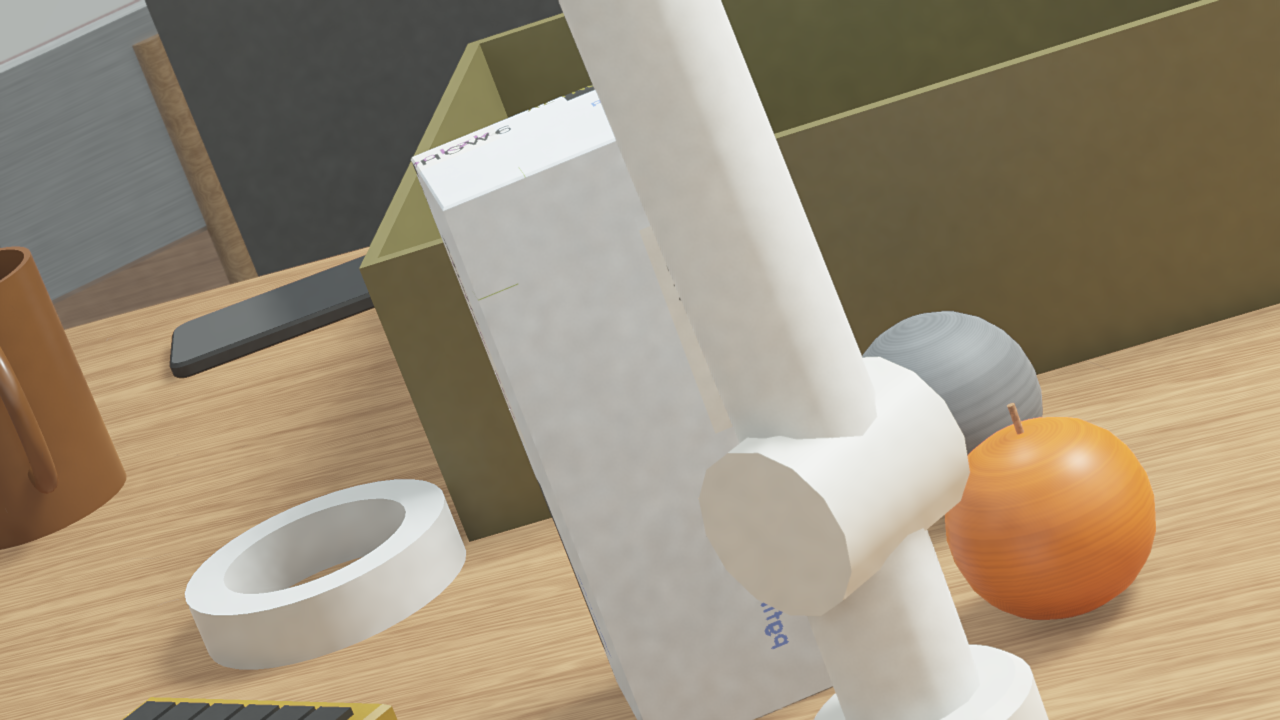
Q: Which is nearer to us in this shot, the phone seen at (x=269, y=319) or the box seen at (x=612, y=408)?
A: the box
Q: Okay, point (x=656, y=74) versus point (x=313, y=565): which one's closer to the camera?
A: point (x=656, y=74)
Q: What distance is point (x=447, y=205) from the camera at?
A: roughly 1.21 m
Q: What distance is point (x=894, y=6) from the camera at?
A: roughly 1.74 m
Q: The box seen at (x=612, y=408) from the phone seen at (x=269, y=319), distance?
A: roughly 0.66 m
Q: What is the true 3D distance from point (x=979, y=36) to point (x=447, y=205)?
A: roughly 0.57 m
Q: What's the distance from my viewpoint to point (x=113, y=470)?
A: roughly 1.74 m
